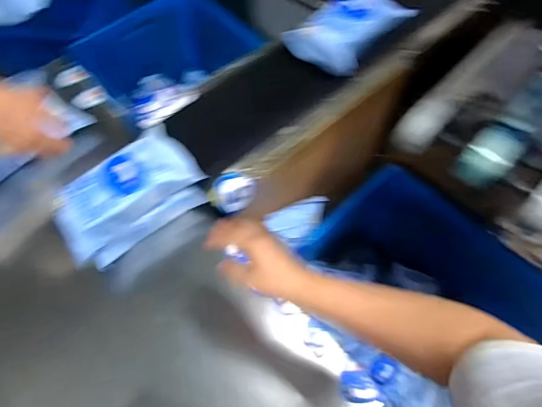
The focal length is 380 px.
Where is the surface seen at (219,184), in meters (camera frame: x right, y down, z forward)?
(-0.095, -0.035, 0.682)

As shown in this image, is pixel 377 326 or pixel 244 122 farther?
pixel 244 122

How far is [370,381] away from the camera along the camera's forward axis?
0.641m

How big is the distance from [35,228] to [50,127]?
0.372 meters

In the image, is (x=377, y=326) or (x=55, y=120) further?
(x=55, y=120)

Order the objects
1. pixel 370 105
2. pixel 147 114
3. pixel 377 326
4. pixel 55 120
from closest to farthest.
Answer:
1. pixel 377 326
2. pixel 55 120
3. pixel 147 114
4. pixel 370 105

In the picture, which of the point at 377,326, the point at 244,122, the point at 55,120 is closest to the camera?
the point at 377,326

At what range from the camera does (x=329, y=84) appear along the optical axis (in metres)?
0.817

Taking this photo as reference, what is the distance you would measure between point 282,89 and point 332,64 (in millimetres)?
114

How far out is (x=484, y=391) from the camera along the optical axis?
26.6 centimetres

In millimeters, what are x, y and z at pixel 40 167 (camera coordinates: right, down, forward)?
(-522, -80, 812)

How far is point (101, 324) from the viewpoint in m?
0.663

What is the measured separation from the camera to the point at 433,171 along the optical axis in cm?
108.3

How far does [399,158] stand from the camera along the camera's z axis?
1.128m

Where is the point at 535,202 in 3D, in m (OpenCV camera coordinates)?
(0.386, -0.003, 0.602)

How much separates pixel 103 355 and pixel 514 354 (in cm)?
61.2

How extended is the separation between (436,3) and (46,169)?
1.147 metres

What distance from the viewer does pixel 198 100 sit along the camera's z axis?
2.596 ft

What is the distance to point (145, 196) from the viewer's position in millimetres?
650

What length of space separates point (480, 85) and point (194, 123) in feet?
1.701

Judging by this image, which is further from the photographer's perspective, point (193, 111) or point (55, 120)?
point (193, 111)

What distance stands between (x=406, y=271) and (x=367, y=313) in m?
0.848

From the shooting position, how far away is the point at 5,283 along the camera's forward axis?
769mm
